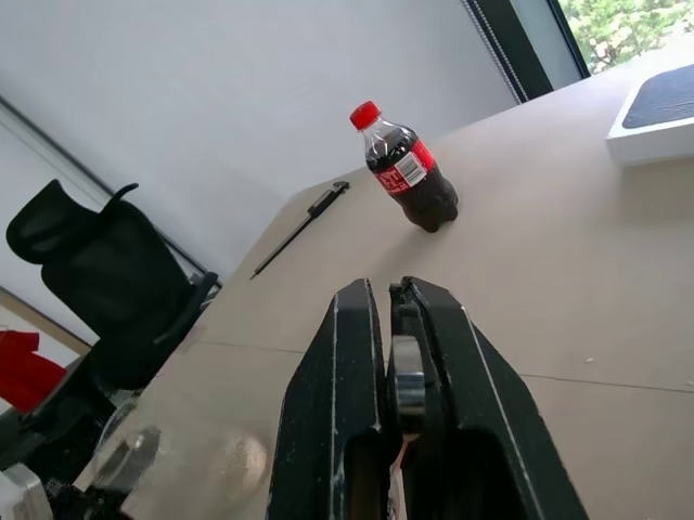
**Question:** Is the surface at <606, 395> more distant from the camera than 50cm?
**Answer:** No

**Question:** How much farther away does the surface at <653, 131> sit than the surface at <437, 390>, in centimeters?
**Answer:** Around 24.6cm deeper.

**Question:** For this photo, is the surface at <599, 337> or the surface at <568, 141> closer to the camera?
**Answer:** The surface at <599, 337> is closer.

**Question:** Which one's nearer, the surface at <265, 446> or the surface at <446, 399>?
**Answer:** The surface at <446, 399> is closer to the camera.

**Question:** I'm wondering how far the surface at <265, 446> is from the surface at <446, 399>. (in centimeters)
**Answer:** Roughly 36.5cm in a straight line.

